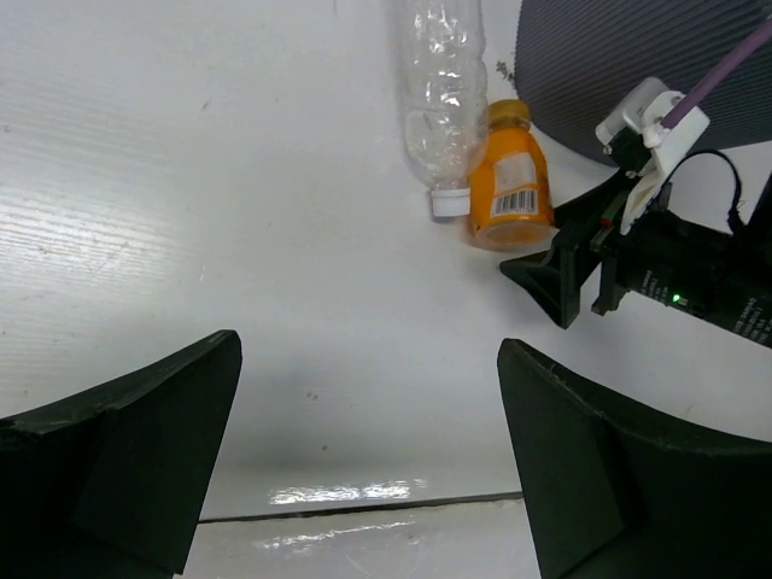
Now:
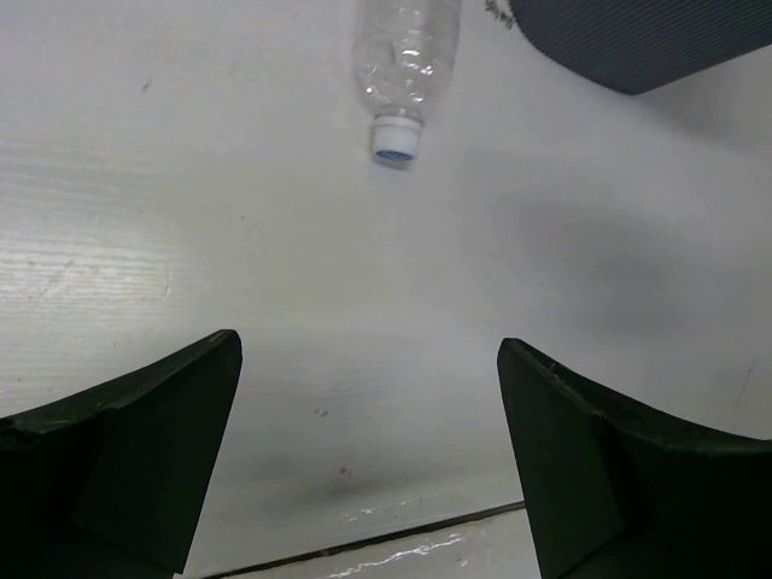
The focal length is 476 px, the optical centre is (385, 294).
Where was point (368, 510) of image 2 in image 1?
[341, 484]
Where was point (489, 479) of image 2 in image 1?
[446, 473]
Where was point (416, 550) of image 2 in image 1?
[378, 525]
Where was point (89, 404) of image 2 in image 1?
on the gripper
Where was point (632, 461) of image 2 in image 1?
on the gripper
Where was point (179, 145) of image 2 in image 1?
[225, 157]
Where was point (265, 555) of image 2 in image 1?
[251, 509]
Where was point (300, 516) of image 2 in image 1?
[284, 481]
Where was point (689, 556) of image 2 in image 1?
on the gripper
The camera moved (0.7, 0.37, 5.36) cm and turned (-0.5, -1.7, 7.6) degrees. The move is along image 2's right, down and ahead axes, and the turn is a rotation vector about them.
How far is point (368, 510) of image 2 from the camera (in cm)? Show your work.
In image 1: (341, 484)
Lens distortion: small
With the camera's turn undone = (341, 484) rotated by (0.5, 1.7, -7.6) degrees = (380, 482)
Disparity in y = 482 − 510 = -28 px
Pixels from centre = 482 − 294 = 188 px
Depth = (focal length × move down − pixels from centre × move ahead) / disparity = (476 × 0.37 − 188 × 5.36) / (-28) = (176.12 − 1007.68) / (-28) = -831.56 / (-28) = 29.7 cm
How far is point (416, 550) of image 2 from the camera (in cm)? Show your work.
In image 1: (378, 525)
Lens distortion: small
With the camera's turn undone = (378, 525) rotated by (0.5, 1.7, -7.6) degrees = (422, 518)
Disparity in y = 518 − 550 = -32 px
Pixels from centre = 518 − 294 = 224 px
Depth = (focal length × move down − pixels from centre × move ahead) / disparity = (476 × 0.37 − 224 × 5.36) / (-32) = (176.12 − 1200.64) / (-32) = -1024.52 / (-32) = 32.0 cm
